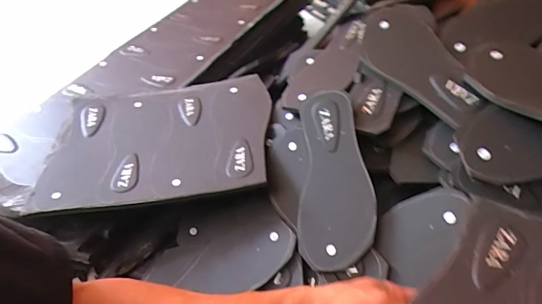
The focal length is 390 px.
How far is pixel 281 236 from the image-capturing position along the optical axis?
526 millimetres

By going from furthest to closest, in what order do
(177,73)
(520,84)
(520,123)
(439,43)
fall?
1. (177,73)
2. (439,43)
3. (520,84)
4. (520,123)

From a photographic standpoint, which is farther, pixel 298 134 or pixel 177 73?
pixel 177 73

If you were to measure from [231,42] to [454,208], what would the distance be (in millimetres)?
586

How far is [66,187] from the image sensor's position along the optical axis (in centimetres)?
56.6

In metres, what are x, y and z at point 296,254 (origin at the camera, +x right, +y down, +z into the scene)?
(0.034, 0.135, 0.505)

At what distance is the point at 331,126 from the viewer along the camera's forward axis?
0.547 m

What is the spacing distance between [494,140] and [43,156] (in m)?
0.659

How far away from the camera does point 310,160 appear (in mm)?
554

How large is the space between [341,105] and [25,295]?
16.57 inches

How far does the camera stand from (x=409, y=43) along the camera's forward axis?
61.4 cm

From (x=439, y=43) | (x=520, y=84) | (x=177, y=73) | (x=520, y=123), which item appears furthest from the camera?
(x=177, y=73)

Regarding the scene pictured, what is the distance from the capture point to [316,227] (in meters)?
0.513

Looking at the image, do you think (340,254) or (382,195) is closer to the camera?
(340,254)

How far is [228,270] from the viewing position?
0.532 m

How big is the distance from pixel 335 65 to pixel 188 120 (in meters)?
0.262

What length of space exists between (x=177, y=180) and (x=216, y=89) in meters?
0.218

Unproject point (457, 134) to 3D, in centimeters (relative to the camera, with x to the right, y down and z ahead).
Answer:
(23.0, -2.2, 47.6)

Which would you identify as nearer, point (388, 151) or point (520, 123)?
point (520, 123)

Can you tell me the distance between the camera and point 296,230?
1.717 ft

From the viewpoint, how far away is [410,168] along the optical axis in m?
0.529

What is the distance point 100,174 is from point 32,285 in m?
0.307

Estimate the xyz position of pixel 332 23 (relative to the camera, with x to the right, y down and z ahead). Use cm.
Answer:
(11.1, -23.2, 69.4)
